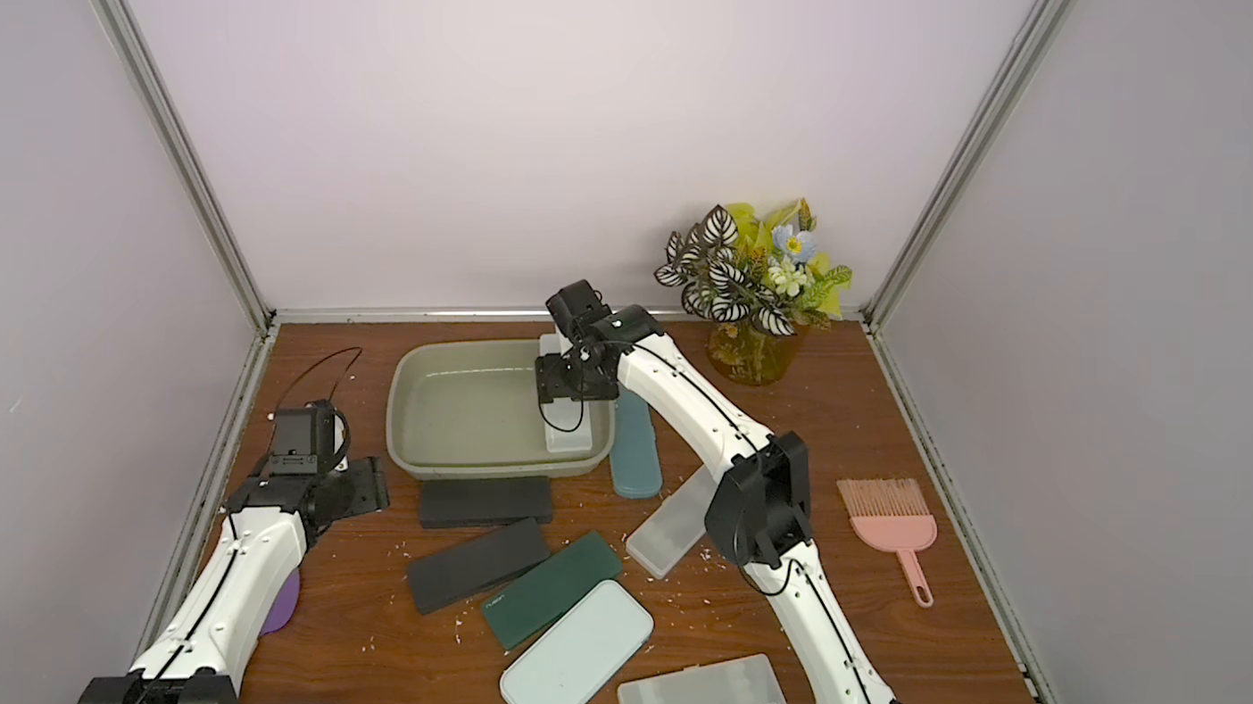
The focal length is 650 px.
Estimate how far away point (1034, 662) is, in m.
0.881
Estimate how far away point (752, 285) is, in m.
0.926
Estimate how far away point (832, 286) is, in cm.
94.5
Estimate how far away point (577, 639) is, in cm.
83.6
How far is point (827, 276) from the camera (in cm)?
94.9
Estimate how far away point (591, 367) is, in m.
0.761
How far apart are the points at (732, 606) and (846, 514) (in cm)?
23.8
